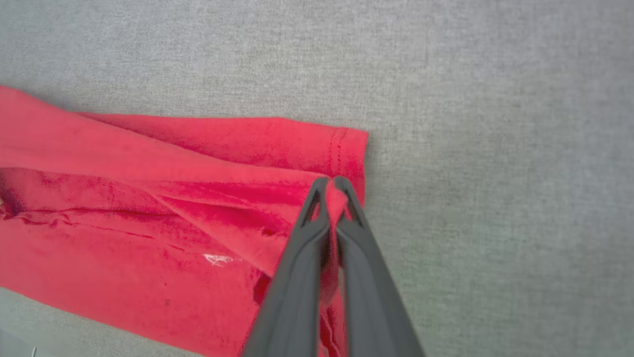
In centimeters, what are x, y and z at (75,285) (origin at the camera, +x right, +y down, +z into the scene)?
(-18.1, 8.0, 20.9)

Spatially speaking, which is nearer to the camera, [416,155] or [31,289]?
[416,155]

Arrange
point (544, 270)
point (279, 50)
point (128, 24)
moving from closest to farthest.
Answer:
point (544, 270)
point (279, 50)
point (128, 24)

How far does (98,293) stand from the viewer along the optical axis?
20.3 cm

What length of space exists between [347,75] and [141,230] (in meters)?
0.171

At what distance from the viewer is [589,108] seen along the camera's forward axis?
125 millimetres

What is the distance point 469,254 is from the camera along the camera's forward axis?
137 mm

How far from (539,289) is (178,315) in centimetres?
20.8

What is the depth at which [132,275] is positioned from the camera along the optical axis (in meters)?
0.193

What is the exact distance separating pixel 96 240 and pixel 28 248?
7.5cm

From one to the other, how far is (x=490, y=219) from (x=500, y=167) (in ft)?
0.087

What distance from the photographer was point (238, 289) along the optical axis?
0.172 m

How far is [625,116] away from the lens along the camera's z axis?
0.121 m

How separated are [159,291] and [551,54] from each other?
268 millimetres

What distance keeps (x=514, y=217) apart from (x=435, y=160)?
4.6 cm

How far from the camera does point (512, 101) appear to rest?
0.439ft

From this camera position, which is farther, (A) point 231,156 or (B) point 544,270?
(A) point 231,156

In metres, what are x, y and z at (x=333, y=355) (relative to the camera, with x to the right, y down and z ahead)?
(0.009, 0.092, 0.145)

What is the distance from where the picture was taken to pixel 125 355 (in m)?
0.204

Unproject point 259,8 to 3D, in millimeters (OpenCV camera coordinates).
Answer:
(-38, -112, 178)

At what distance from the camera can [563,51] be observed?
0.129 meters

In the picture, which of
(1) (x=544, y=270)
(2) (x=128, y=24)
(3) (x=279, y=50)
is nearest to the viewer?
(1) (x=544, y=270)

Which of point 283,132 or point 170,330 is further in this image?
point 170,330
